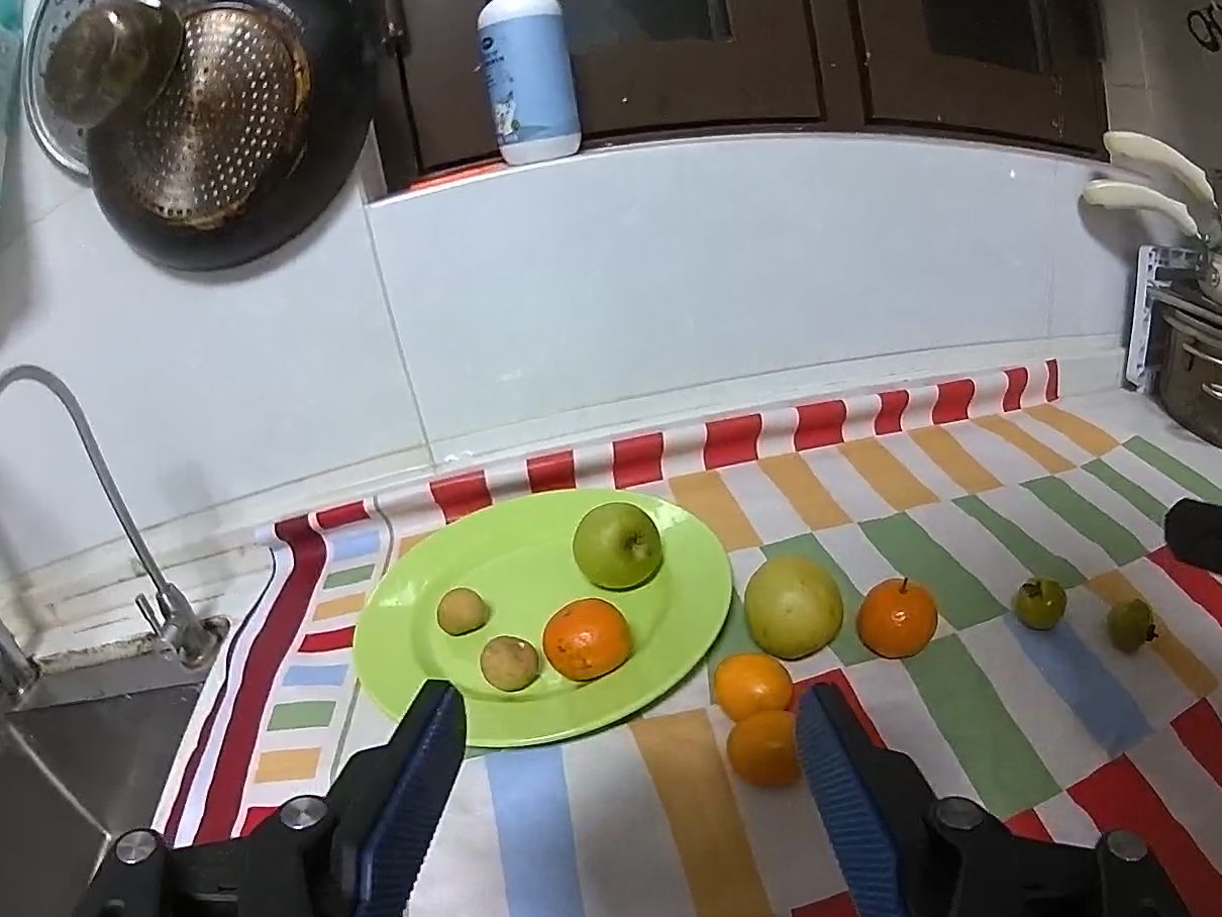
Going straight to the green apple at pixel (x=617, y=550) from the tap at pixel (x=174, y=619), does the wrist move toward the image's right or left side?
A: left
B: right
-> B
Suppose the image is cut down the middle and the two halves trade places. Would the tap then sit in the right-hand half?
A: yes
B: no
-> A
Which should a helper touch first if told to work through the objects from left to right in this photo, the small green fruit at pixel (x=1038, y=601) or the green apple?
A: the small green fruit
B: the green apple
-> B
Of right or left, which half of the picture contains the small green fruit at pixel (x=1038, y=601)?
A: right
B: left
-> A
